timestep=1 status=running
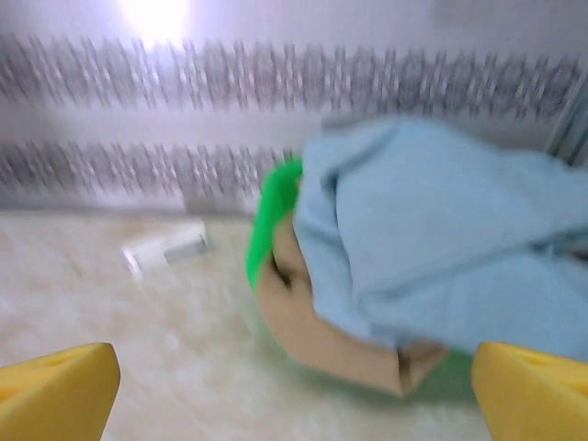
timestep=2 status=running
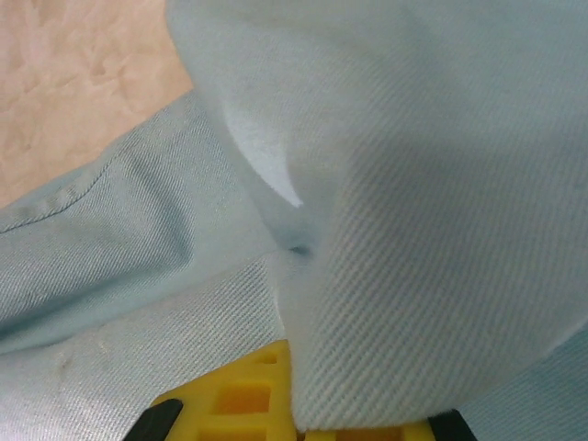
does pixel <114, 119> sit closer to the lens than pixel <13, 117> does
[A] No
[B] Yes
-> B
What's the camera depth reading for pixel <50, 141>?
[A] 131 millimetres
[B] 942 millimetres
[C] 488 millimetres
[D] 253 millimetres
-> D
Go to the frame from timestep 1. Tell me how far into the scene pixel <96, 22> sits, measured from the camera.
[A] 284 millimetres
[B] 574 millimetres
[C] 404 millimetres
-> C
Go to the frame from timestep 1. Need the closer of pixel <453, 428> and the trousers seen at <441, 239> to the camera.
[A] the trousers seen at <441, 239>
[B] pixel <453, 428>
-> A
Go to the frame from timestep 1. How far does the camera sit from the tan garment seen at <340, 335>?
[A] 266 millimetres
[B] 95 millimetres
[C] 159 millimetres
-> A
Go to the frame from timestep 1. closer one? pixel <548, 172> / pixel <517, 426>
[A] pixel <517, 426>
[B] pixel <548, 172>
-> A
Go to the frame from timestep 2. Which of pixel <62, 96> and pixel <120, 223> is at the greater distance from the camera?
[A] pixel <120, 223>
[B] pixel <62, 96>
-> B
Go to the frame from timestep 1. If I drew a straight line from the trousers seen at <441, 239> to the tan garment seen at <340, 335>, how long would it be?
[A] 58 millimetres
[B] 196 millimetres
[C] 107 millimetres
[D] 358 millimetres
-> C
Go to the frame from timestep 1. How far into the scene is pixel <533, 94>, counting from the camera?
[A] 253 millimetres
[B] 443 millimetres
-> B
